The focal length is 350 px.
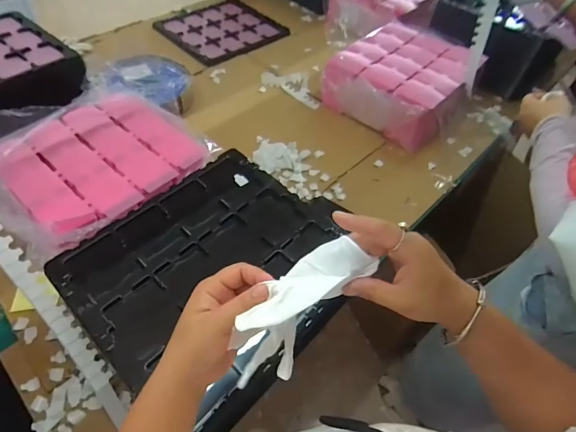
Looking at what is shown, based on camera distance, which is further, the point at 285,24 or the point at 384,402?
the point at 285,24

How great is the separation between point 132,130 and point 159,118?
0.227 ft

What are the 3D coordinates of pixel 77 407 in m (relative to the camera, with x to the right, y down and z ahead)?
(-0.317, 0.289, 0.532)

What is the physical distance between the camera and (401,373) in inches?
47.32

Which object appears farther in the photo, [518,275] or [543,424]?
[518,275]

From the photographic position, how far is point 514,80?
3.931ft

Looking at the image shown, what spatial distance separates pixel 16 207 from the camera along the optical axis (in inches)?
25.27

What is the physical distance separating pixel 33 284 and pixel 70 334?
0.088 metres

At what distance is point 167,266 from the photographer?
21.31 inches

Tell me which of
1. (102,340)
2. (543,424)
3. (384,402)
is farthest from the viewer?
(384,402)

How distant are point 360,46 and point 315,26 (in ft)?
1.715

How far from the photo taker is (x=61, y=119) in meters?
0.778

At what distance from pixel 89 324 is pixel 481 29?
1068 mm

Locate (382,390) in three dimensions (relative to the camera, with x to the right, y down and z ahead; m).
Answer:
(0.338, 0.627, 1.270)

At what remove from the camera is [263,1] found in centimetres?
163.1

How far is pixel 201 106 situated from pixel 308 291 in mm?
913

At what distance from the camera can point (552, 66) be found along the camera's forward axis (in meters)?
1.256

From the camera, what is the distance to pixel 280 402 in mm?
1207

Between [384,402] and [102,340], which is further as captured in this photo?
[384,402]

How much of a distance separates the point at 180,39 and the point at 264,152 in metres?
0.749

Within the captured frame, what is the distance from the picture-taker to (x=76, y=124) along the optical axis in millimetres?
779

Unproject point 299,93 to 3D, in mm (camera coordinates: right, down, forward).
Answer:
(35, -386, 1111)

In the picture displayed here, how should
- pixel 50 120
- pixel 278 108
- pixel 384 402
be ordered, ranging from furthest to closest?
pixel 384 402
pixel 278 108
pixel 50 120
